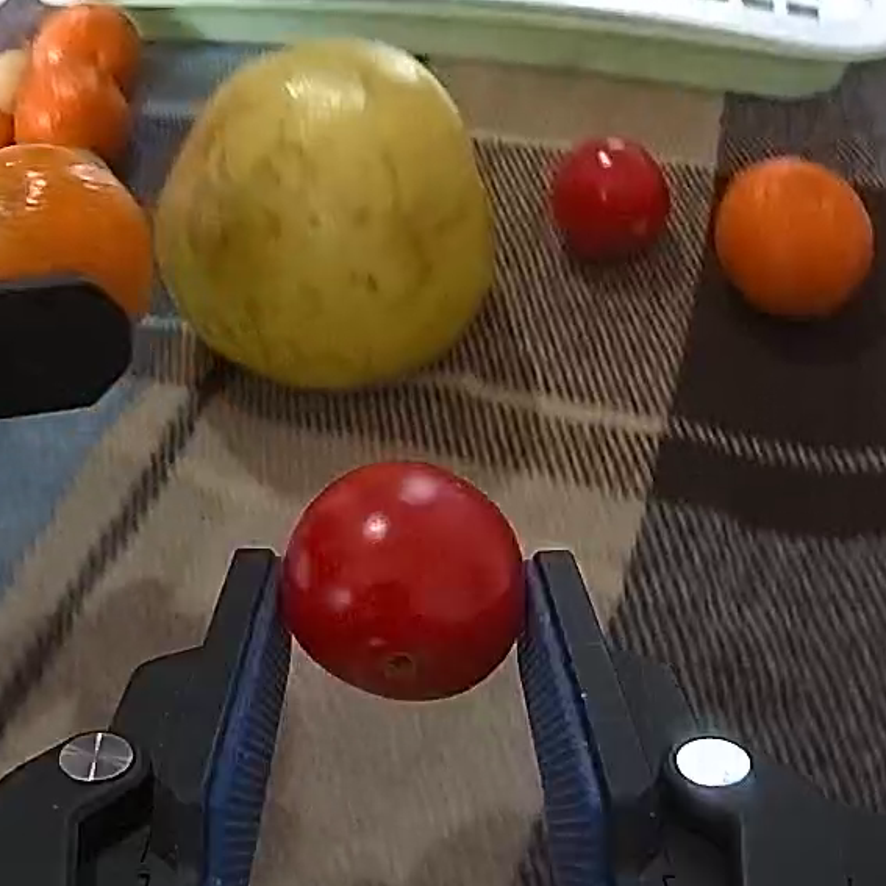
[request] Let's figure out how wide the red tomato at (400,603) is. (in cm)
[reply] Roughly 2.9 cm.
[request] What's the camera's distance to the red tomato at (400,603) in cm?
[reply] Roughly 10.5 cm.
